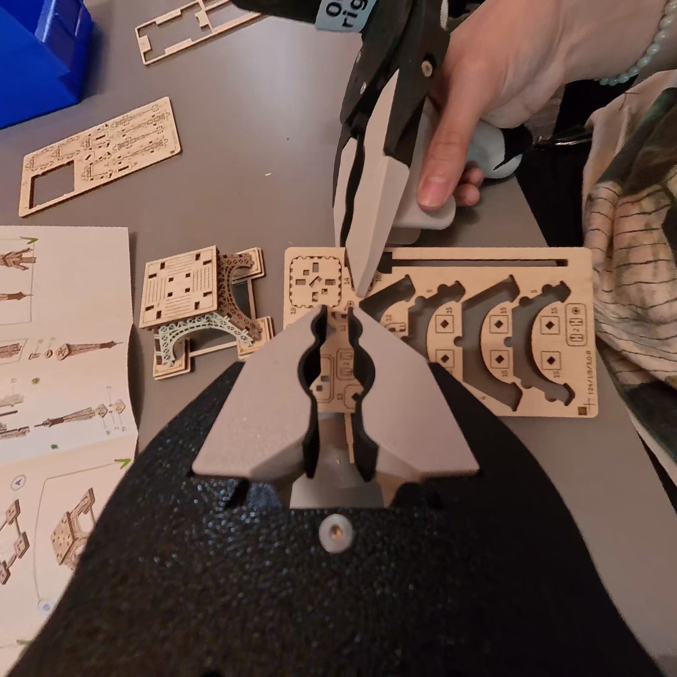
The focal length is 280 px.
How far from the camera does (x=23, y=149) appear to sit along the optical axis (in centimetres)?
30.9

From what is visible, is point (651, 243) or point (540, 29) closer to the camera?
point (540, 29)

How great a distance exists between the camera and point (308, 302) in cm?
15.4

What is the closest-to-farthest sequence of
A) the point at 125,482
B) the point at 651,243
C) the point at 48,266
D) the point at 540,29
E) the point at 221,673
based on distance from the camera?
the point at 221,673 → the point at 125,482 → the point at 540,29 → the point at 651,243 → the point at 48,266

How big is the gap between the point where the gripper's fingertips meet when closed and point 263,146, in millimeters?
201

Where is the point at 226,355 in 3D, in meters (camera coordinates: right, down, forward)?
(-0.076, 0.012, 0.192)

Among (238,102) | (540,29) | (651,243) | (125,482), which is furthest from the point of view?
(238,102)

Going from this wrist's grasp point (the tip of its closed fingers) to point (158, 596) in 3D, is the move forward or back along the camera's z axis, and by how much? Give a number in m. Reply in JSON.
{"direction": "back", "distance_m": 0.110}

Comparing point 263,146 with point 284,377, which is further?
point 263,146

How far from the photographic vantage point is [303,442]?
0.070m

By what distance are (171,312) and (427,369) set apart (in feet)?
0.480

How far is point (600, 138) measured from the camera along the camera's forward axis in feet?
0.756

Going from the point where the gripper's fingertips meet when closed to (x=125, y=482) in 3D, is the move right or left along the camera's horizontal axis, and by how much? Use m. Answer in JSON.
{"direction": "left", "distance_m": 0.046}

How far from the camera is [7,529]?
16.3 cm

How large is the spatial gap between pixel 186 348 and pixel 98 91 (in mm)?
363

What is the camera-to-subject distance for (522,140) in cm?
18.8

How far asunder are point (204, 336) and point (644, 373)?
29.7cm

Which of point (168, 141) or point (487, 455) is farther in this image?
point (168, 141)

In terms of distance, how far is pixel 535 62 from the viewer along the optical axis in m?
0.147

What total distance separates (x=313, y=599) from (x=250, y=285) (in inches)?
7.45

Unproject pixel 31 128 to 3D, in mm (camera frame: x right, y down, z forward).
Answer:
(-346, -236, 320)

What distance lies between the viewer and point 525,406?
0.150m

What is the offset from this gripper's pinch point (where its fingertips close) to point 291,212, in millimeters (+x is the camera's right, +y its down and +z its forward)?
(-38, -86, 73)

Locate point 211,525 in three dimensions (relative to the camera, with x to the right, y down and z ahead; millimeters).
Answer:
(-23, 33, 51)

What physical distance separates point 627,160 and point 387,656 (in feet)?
1.035

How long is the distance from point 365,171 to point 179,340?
0.517ft

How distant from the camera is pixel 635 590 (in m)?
0.125
